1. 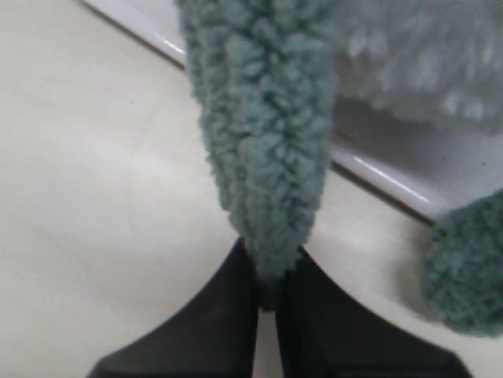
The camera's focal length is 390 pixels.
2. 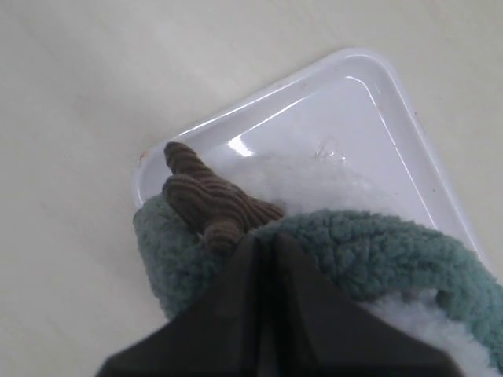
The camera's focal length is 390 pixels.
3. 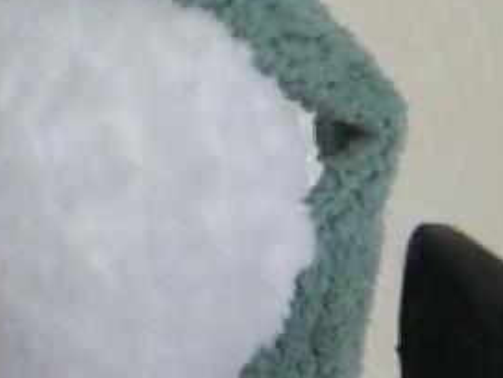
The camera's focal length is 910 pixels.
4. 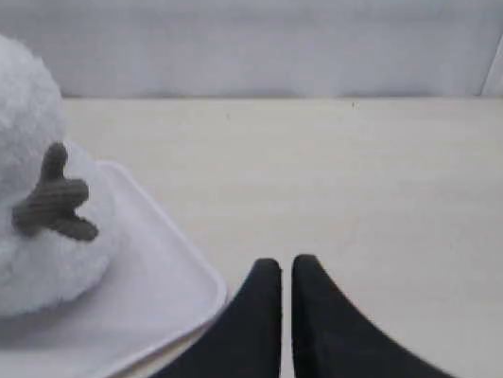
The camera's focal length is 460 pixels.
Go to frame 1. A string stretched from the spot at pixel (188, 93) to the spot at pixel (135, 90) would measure 2.0cm.
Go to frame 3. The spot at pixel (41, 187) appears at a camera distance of 17.1cm.
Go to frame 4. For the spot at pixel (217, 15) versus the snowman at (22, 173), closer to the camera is the snowman at (22, 173).
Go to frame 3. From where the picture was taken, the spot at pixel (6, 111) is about 17.2cm away.
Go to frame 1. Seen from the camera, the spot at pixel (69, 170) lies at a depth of 14.3cm.
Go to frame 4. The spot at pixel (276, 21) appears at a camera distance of 62.9cm.
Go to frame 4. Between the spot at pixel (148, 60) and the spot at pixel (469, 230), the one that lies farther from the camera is the spot at pixel (148, 60).
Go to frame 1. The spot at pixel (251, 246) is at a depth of 9.1cm.
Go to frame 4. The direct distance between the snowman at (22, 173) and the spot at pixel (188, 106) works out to 38.9cm.
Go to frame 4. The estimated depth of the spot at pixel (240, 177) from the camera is 51.5cm.
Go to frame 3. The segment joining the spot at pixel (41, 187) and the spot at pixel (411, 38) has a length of 26.2cm.
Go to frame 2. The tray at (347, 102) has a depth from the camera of 26.6cm.
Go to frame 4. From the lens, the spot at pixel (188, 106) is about 67.1cm away.
